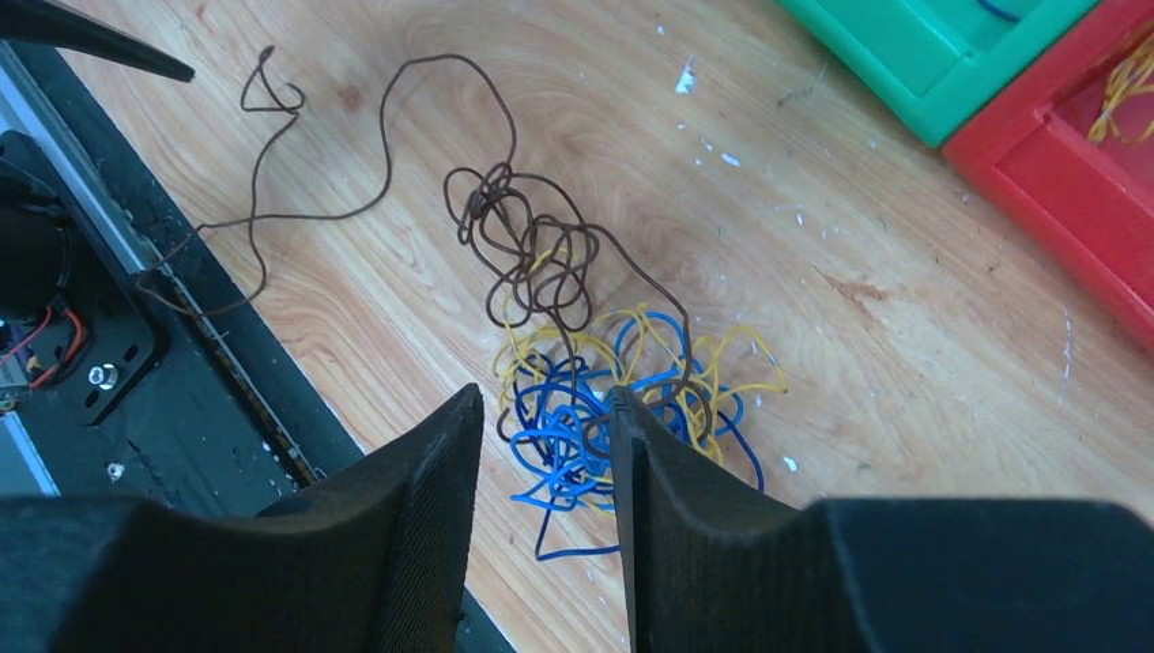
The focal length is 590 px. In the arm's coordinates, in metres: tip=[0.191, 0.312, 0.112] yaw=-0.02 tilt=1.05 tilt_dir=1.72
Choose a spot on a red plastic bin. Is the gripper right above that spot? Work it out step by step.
Red plastic bin: at (1067, 184)
Spot straight below the gripper: (623, 406)
Gap right in the image ≈ 0.144 m
Gap up in the image ≈ 0.066 m
Image right, in the arm's axes = (cos(yaw), sin(yaw)) = (cos(-0.02), sin(-0.02)) = (1.000, -0.020)
Image up, in the arm's axes = (-sin(yaw), cos(yaw)) = (0.020, 1.000)
Move = gap right * image right + gap up * image up = 0.144 * (1.000, -0.020) + 0.066 * (0.020, 1.000) = (0.145, 0.063) m
Goal = tip + move = (0.191, 0.312) + (0.145, 0.063) = (0.336, 0.375) m
Length of the move = sqrt(0.145^2 + 0.063^2) = 0.158 m
Lined up (within 0.02 m)? 0.158 >= 0.02, so no
